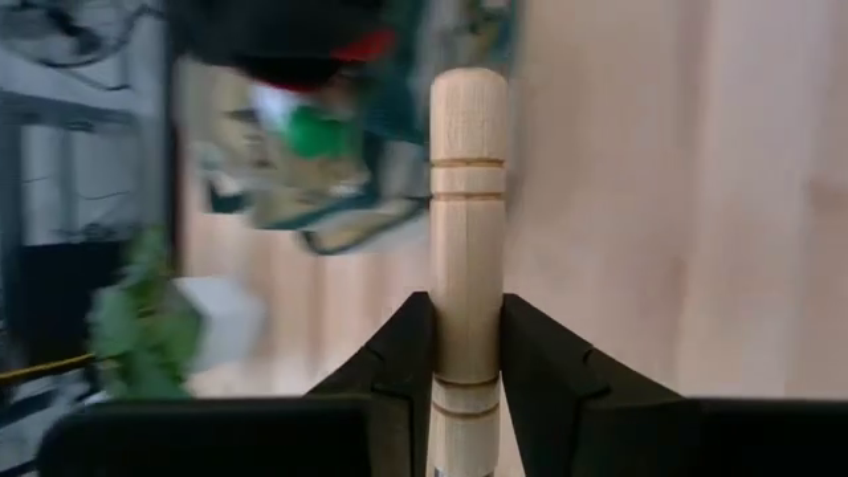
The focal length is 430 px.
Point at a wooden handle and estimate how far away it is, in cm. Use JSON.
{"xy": [469, 113], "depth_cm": 8.7}
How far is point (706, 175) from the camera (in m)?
0.218
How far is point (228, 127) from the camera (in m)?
0.226
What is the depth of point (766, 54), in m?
0.203
